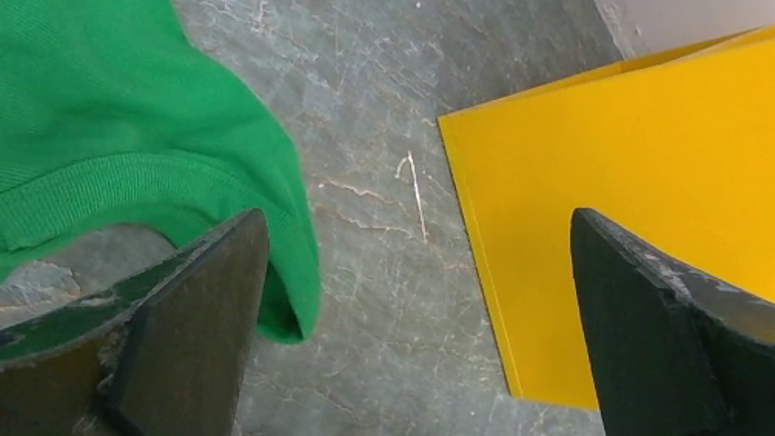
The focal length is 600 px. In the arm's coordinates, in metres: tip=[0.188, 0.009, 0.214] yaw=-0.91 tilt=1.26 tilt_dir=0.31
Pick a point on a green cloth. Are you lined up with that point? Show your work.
Green cloth: at (74, 114)
Where the gripper would land if lowered straight down: (102, 253)
Gap right in the picture ~ -0.031 m
Gap up in the picture ~ 0.056 m
Picture right, in the arm's axes = (cos(yaw), sin(yaw)) = (cos(-0.91), sin(-0.91)) = (0.614, -0.790)
Picture up, in the arm's axes = (-sin(yaw), cos(yaw)) = (0.790, 0.614)
Move = gap right * picture right + gap up * picture up = -0.031 * (0.614, -0.790) + 0.056 * (0.790, 0.614) = (0.025, 0.059) m
Goal = tip + move = (0.188, 0.009) + (0.025, 0.059) = (0.213, 0.068) m
Length of the move = sqrt(0.025**2 + 0.059**2) = 0.064 m
Lined up (within 0.02 m)? 0.064 >= 0.02, so no
